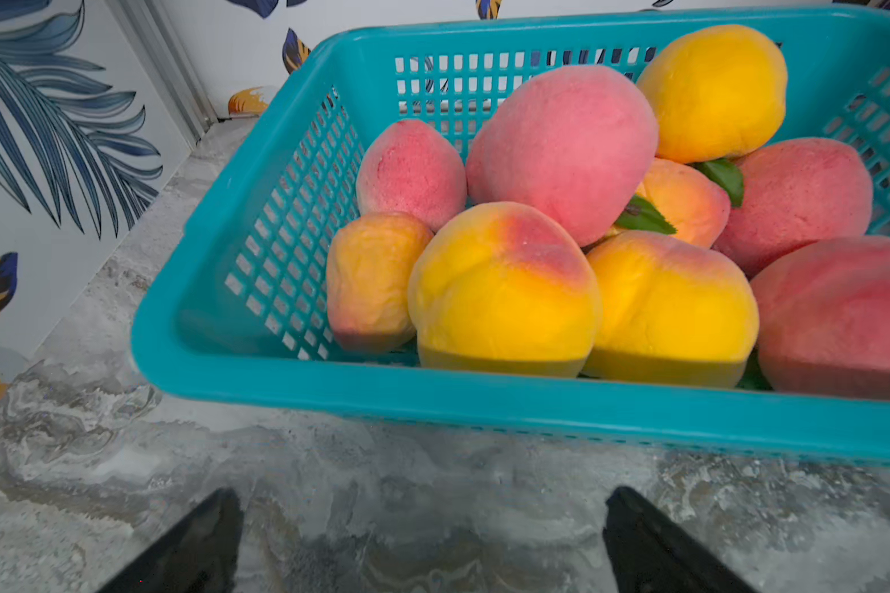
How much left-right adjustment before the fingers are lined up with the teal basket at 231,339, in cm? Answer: left by 7.6 cm
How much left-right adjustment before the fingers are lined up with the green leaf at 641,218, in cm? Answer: right by 10.2 cm
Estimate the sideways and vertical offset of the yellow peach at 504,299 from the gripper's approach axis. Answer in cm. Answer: right by 2.6 cm; up by 3.1 cm
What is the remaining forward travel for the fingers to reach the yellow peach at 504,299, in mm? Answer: about 48 mm
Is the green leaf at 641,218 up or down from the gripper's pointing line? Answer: up
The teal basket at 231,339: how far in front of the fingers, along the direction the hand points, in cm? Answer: about 6.4 cm
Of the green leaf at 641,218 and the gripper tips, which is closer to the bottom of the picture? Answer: the gripper tips
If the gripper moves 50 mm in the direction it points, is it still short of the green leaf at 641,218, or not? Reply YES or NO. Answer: YES
